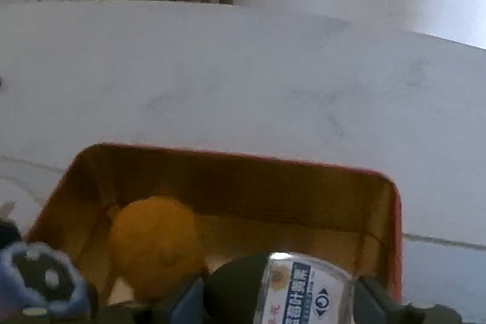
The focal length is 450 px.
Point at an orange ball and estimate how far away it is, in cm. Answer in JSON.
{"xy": [156, 248], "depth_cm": 21.3}
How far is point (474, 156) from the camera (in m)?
0.331
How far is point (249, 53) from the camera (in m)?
0.436
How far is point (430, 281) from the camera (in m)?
0.256
